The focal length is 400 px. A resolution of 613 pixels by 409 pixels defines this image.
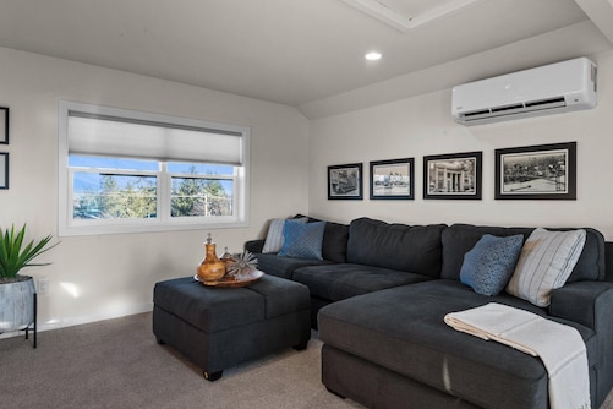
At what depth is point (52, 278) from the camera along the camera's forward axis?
353 cm

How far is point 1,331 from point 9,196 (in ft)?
3.51

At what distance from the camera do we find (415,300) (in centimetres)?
236

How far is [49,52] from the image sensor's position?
3406 mm

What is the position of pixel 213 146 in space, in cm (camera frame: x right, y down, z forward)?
(-103, -65, 451)

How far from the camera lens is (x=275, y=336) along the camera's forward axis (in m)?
2.78

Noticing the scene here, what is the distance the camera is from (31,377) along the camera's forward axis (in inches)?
102

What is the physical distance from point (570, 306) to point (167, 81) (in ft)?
12.9

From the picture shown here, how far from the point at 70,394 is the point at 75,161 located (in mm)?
2165

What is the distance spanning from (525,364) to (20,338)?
11.9ft

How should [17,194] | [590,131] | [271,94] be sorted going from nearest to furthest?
[590,131]
[17,194]
[271,94]

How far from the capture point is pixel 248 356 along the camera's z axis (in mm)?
2642

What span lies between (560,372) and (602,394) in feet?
2.63

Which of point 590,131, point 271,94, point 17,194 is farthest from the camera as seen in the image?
point 271,94

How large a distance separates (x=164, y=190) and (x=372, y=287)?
2.41 meters

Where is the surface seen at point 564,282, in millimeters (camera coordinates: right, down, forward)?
(1504, 452, 2303)

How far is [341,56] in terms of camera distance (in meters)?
3.39

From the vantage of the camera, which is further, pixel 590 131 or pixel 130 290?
pixel 130 290

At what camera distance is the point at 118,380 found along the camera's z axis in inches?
100

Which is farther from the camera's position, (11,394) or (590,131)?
(590,131)

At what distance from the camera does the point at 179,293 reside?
2847mm

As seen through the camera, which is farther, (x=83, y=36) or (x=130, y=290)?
(x=130, y=290)

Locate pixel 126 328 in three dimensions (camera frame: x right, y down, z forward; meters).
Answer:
(-1.54, 1.07, 3.51)
